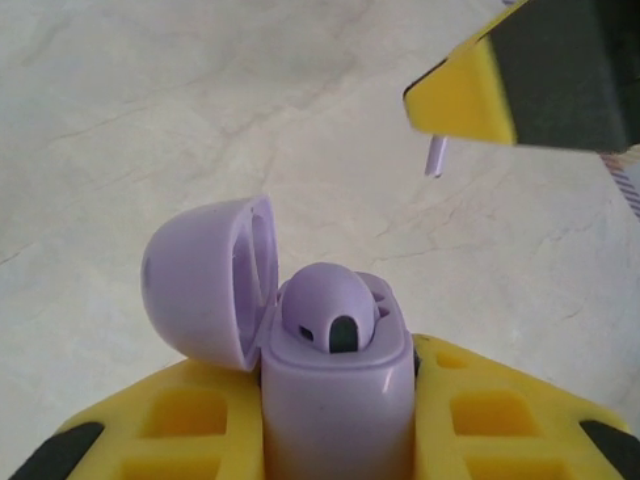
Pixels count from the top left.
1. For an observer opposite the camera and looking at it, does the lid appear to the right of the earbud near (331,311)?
yes
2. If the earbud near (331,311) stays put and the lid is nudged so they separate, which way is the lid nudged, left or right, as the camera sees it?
left
